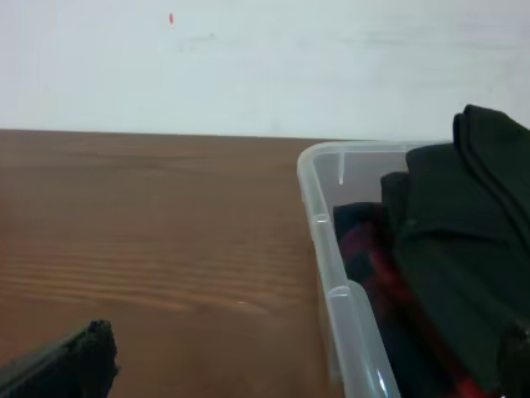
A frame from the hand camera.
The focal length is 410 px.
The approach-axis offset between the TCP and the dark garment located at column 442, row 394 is 0.04 m.
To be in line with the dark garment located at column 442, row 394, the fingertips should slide 0.06 m to the right.
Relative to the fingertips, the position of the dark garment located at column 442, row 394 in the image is lower.
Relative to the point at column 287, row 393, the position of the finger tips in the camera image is higher.
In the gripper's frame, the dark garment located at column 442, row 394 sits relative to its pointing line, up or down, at 0.08 m down.
